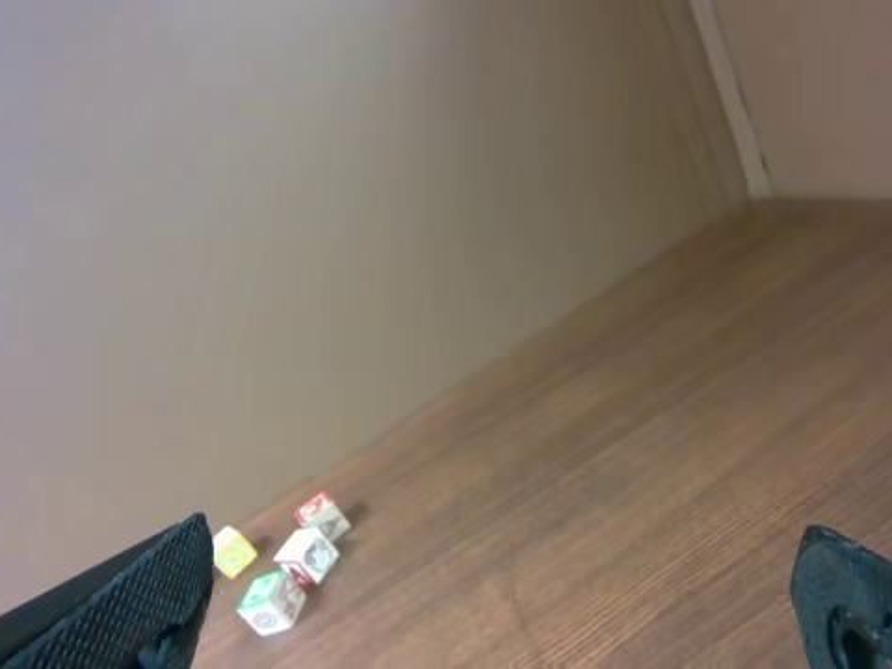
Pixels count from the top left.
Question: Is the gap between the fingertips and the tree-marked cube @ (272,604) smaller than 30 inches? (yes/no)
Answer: Yes

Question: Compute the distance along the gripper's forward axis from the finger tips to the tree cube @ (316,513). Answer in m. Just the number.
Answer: 0.310

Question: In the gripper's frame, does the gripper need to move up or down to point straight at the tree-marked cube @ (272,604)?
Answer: down

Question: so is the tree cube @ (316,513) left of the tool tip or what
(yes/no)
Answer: Yes

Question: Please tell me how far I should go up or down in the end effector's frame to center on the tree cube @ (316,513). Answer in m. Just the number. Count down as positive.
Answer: 0.265

